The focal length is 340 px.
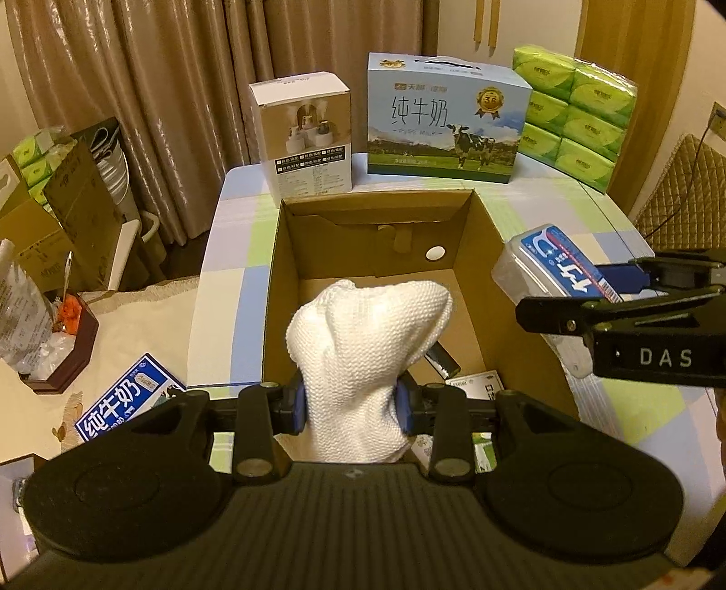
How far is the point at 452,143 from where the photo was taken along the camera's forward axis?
1.735 feet

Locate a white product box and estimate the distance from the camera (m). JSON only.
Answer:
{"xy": [306, 136], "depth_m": 0.453}

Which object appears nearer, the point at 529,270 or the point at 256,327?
the point at 529,270

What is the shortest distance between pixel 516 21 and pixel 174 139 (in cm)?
136.2

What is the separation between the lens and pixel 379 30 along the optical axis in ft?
3.552

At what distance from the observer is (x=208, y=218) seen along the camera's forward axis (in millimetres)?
1586

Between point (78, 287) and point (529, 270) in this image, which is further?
point (78, 287)

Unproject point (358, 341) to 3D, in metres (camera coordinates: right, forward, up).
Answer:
(0.001, 0.118, -0.018)

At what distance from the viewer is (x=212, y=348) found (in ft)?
1.230

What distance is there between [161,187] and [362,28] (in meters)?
1.107

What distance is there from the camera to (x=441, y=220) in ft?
1.209

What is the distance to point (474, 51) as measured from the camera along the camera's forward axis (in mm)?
857

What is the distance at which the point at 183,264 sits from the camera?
4.945ft

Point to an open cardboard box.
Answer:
[488,254]

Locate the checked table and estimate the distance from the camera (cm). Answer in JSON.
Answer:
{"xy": [590, 218], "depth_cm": 52.2}

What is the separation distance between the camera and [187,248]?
1.573 metres

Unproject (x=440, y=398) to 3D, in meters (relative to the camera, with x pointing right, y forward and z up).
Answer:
(0.026, 0.098, -0.033)

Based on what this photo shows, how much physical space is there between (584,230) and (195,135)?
146.6 cm

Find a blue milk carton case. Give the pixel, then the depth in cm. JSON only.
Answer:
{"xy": [443, 120], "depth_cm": 49.9}

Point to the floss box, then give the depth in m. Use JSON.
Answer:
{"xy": [551, 268], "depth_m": 0.153}

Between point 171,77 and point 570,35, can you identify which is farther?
point 171,77

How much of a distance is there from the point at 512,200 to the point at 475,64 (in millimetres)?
263

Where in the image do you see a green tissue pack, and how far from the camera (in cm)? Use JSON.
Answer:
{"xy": [576, 114], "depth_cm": 50.4}
